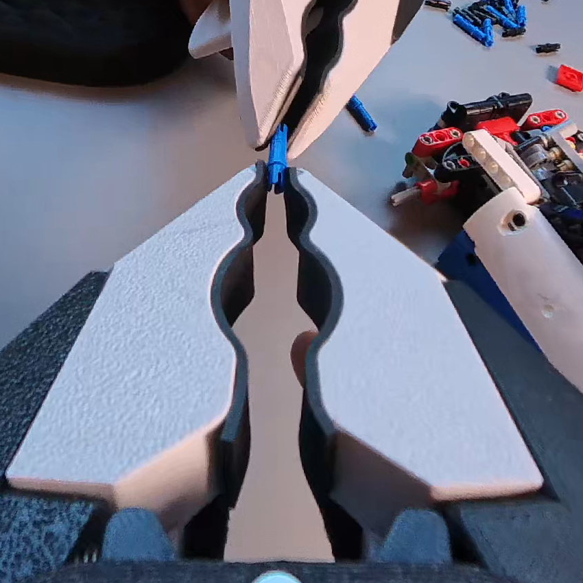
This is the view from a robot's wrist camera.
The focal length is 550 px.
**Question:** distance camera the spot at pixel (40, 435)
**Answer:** Roughly 7.1 cm from the viewpoint.

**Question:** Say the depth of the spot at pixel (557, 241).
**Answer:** It's about 19.4 cm away.

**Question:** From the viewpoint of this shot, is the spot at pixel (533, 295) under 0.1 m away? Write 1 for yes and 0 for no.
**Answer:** 0

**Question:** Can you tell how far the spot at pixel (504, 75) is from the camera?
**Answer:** About 31.8 cm.

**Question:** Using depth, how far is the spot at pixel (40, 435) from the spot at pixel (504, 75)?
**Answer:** roughly 32.9 cm

